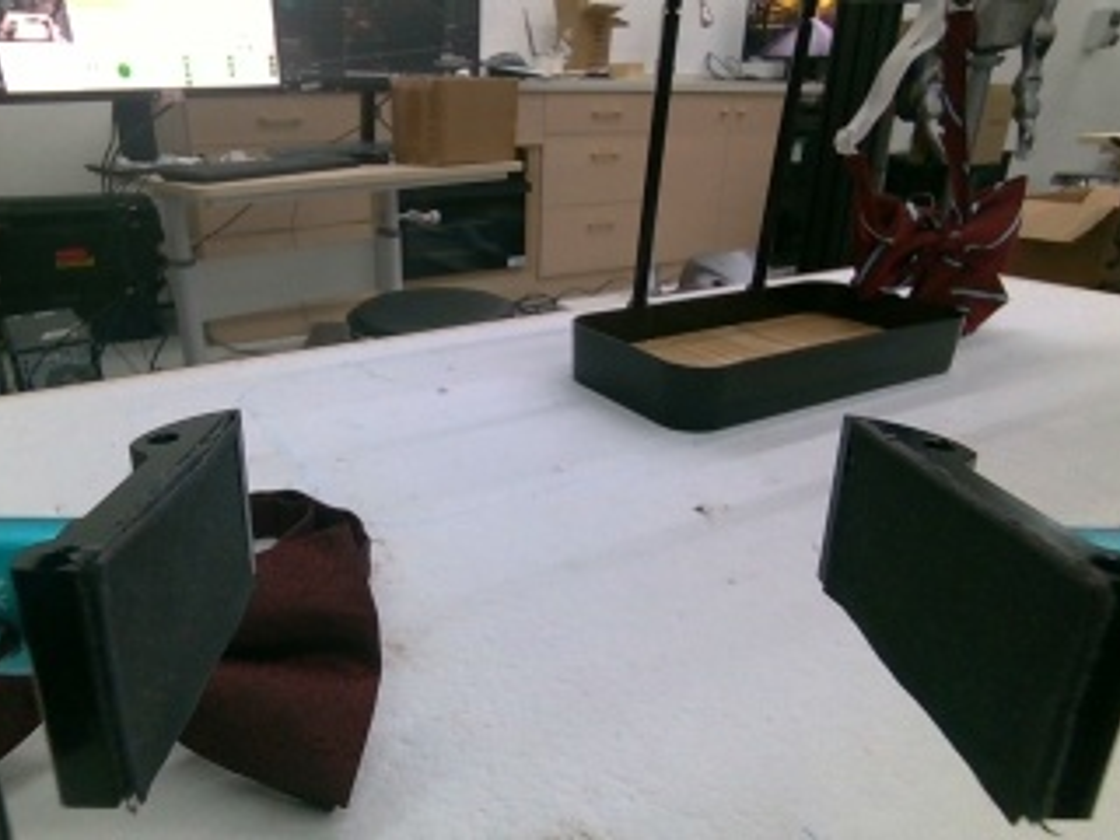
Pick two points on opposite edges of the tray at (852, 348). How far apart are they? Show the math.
Actual size ≈ 19.8 cm
Edges: (583, 382), (960, 325)
Size in the image = √((960 − 583)² + (382 − 325)²) = 381 px
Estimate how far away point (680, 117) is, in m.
3.054
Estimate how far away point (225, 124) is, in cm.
230.6
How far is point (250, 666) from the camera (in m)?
0.160
